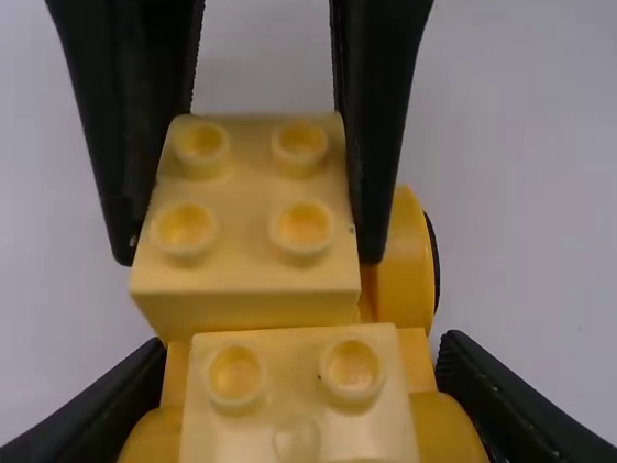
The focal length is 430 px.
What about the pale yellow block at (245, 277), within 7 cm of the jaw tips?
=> yes
